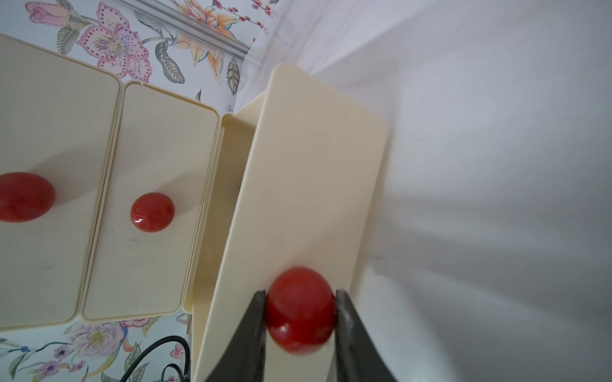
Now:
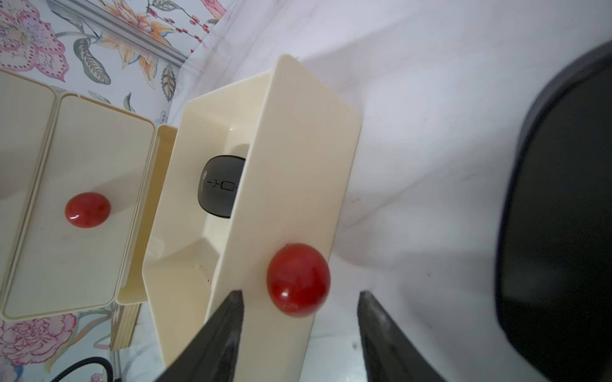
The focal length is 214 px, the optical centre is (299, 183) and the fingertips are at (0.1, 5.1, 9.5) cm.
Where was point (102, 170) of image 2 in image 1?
[168, 167]
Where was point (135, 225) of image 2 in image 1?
[200, 228]
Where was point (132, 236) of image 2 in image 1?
[197, 241]
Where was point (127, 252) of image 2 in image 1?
[192, 258]
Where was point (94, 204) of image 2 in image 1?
[157, 206]
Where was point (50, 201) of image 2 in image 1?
[119, 200]
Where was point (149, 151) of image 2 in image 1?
[213, 144]
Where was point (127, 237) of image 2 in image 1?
[192, 242]
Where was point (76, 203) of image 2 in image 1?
[140, 205]
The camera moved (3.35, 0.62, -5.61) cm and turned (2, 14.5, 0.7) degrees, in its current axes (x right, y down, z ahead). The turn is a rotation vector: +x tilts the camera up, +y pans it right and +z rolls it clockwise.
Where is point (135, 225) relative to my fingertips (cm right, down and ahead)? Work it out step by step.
Match in image 1: (200, 228)
Lens distortion: small
Corrected for the turn = (200, 228) rotated by (-2, -14.5, -0.7) degrees = (123, 246)
Parallax in y = 246 - 225 = 21 px
Pixels from centre = 246 - 183 = 63 px
Depth = (focal length × move down - pixels from centre × move ahead) / parallax = (214 × 0.62 - 63 × (-5.61)) / 21 = (132.68 - (-353.43)) / 21 = 486.11 / 21 = 23.1 cm
Right of the camera ≈ -17.6 cm
Down from the camera ≈ 4.2 cm
Offset = (right, down, depth) - fingertips = (-17.6, 4.2, 23.1) - (0.1, 5.1, 9.5) = (-17.7, -0.9, 13.6) cm
Between the fingers? no
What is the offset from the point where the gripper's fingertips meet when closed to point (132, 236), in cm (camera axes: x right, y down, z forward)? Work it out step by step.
Match in image 1: (197, 241)
Lens distortion: small
Corrected for the turn = (197, 241) rotated by (-2, -14.5, -0.7) degrees = (119, 262)
Parallax in y = 262 - 236 = 26 px
Pixels from centre = 262 - 183 = 79 px
Depth = (focal length × move down - pixels from centre × move ahead) / parallax = (214 × 0.62 - 79 × (-5.61)) / 26 = (132.68 - (-443.19)) / 26 = 575.87 / 26 = 22.1 cm
Right of the camera ≈ -17.1 cm
Down from the camera ≈ 5.2 cm
Offset = (right, down, depth) - fingertips = (-17.1, 5.2, 22.1) - (0.1, 5.1, 9.5) = (-17.2, 0.1, 12.6) cm
Between the fingers? no
